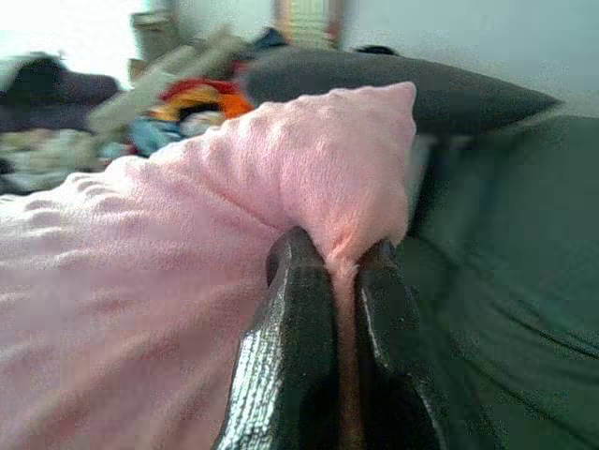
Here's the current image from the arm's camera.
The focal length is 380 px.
Which is farther out, pixel <196, 331> or pixel <361, 400>?
=> pixel <196, 331>
pixel <440, 236> further from lens than pixel <207, 228>
=> Yes.
What's the 3D distance pixel <191, 247> to pixel <196, 331>? (in cm) Digits only.
=> 3
Can you tell me which is farther away, pixel <119, 334> or pixel <174, 232>?
=> pixel <174, 232>
What's the distance from my viewpoint to pixel <191, 247>? (in cm) Digits only.
=> 11
I'm wondering how far pixel <361, 400> is from pixel <440, 236>. (in cm) Digits only.
=> 93
Calculate the distance from pixel <207, 228> to pixel <174, 232>. (in cm) Digits only.
=> 1
